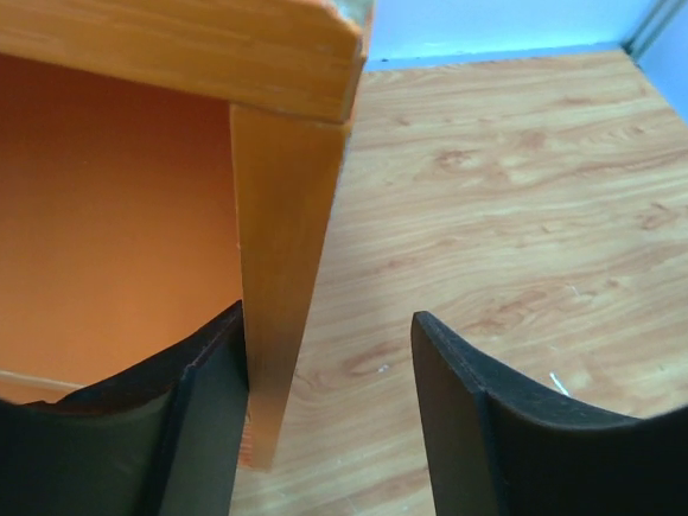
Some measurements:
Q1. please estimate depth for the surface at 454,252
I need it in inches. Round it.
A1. The surface at 454,252 is at a depth of 18 in.

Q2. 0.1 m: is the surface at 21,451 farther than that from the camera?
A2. nope

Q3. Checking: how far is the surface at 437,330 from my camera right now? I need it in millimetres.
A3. Measured from the camera, the surface at 437,330 is 122 mm away.

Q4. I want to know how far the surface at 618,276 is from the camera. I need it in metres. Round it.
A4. The camera is separated from the surface at 618,276 by 0.47 m.

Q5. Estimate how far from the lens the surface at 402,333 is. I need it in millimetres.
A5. In camera coordinates, the surface at 402,333 has a depth of 398 mm.

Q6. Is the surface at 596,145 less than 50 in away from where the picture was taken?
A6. yep

